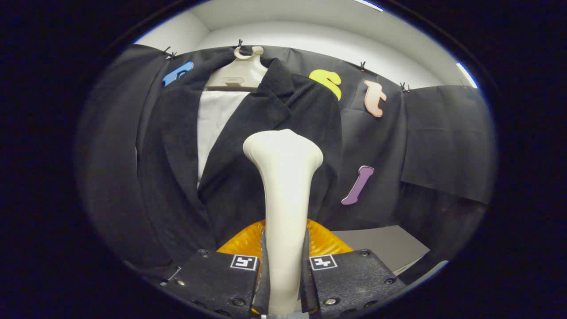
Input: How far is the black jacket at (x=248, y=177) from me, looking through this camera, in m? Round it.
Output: It's 0.19 m away.
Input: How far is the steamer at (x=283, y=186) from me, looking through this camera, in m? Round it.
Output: It's 0.11 m away.
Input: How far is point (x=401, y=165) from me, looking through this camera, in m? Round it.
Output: It's 0.73 m away.
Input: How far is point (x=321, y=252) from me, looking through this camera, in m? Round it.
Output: It's 0.07 m away.
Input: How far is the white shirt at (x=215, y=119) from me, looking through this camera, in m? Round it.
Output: It's 0.19 m away.
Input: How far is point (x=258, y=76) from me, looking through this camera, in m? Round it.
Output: It's 0.20 m away.
